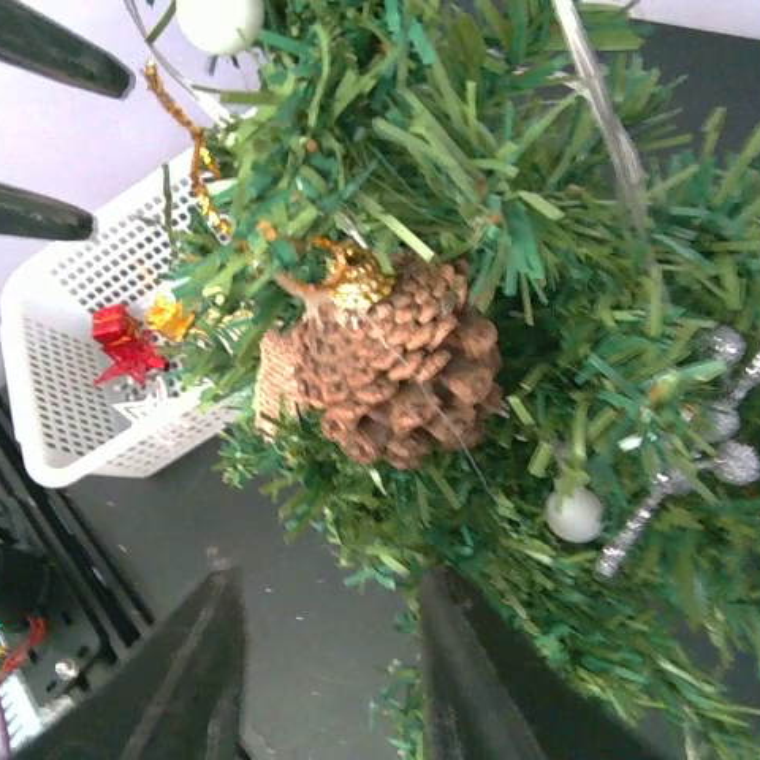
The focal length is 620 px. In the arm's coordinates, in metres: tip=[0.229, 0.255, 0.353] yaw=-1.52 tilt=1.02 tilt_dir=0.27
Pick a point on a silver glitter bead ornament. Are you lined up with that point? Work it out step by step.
Silver glitter bead ornament: pixel (735, 466)
Where the gripper would land if lowered vertically: (526, 707)
Gap right in the picture ≈ 0.073 m
Gap up in the picture ≈ 0.030 m
Picture right, in the arm's axes = (cos(yaw), sin(yaw)) = (cos(-1.52), sin(-1.52)) = (0.051, -0.999)
Picture up, in the arm's axes = (-sin(yaw), cos(yaw)) = (0.999, 0.051)
Move = gap right × picture right + gap up × picture up = 0.073 × (0.051, -0.999) + 0.030 × (0.999, 0.051) = (0.034, -0.071) m
New position = tip + move = (0.229, 0.255) + (0.034, -0.071) = (0.263, 0.184) m
Distance to move = √(0.034² + (-0.071)²) = 0.079 m
Lined up (within 0.02 m)? 0.079 ≥ 0.02, so no
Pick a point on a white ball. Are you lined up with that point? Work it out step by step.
White ball: pixel (220, 27)
Where the gripper would land if lowered vertically: (526, 707)
Gap right in the picture ≈ -0.004 m
Gap up in the picture ≈ 0.087 m
Picture right, in the arm's axes = (cos(yaw), sin(yaw)) = (cos(-1.52), sin(-1.52)) = (0.051, -0.999)
Picture up, in the arm's axes = (-sin(yaw), cos(yaw)) = (0.999, 0.051)
Move = gap right × picture right + gap up × picture up = -0.004 × (0.051, -0.999) + 0.087 × (0.999, 0.051) = (0.087, 0.008) m
New position = tip + move = (0.229, 0.255) + (0.087, 0.008) = (0.316, 0.263) m
Distance to move = √(0.087² + 0.008²) = 0.087 m
Lined up (within 0.02 m)? 0.087 ≥ 0.02, so no
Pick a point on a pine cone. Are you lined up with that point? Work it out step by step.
Pine cone: pixel (401, 376)
Where the gripper would land if lowered vertically: (526, 707)
Gap right in the picture ≈ 0.014 m (measured in the arm's xy plane; from this camera angle, the point appears left of the landing spot)
Gap up in the picture ≈ 0.037 m
Picture right, in the arm's axes = (cos(yaw), sin(yaw)) = (cos(-1.52), sin(-1.52)) = (0.051, -0.999)
Picture up, in the arm's axes = (-sin(yaw), cos(yaw)) = (0.999, 0.051)
Move = gap right × picture right + gap up × picture up = 0.014 × (0.051, -0.999) + 0.037 × (0.999, 0.051) = (0.038, -0.012) m
New position = tip + move = (0.229, 0.255) + (0.038, -0.012) = (0.267, 0.243) m
Distance to move = √(0.038² + (-0.012)²) = 0.040 m
Lined up (within 0.02 m)? 0.040 ≥ 0.02, so no
